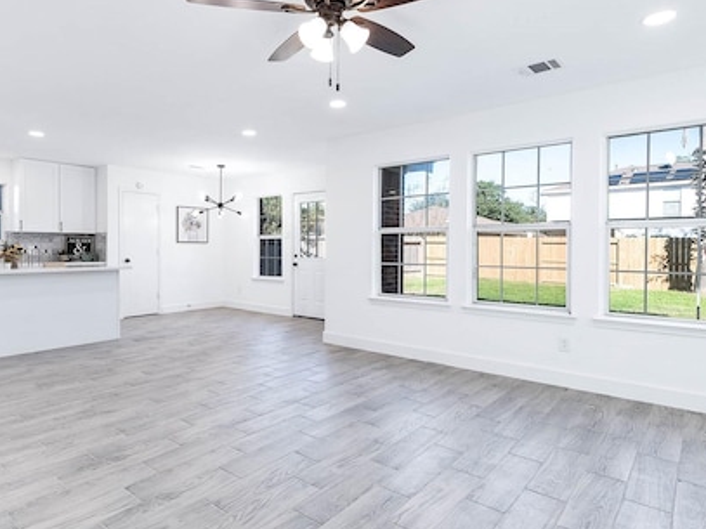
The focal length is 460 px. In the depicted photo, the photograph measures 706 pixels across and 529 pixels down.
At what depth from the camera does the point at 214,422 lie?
127 inches

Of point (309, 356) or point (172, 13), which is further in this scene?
point (309, 356)

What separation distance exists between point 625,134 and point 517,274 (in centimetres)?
152

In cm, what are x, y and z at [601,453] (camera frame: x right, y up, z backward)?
(149, -115, -299)

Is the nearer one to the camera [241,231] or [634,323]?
[634,323]

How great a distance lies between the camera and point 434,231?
5.20 meters

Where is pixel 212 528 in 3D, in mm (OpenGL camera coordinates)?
(-634, -1173, -2040)

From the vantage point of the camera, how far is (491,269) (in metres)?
4.87

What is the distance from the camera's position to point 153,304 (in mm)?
8061

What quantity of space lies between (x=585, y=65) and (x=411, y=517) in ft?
11.0

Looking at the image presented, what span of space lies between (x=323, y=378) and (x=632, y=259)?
2.91m

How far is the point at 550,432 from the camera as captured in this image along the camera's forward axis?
328cm

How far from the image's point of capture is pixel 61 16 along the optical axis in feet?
8.58

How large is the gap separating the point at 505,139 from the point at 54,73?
159 inches

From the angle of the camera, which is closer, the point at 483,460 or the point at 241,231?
the point at 483,460

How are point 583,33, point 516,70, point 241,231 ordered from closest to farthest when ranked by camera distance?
1. point 583,33
2. point 516,70
3. point 241,231

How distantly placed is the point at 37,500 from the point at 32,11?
270 centimetres

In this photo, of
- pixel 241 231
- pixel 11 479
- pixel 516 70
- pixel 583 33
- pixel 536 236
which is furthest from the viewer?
pixel 241 231

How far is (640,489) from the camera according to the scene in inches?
101

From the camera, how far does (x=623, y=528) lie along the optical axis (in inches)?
87.5

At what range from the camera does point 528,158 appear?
462 cm

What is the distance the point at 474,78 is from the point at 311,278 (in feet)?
16.1

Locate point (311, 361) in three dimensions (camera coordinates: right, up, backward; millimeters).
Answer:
(-475, -1050, -5027)
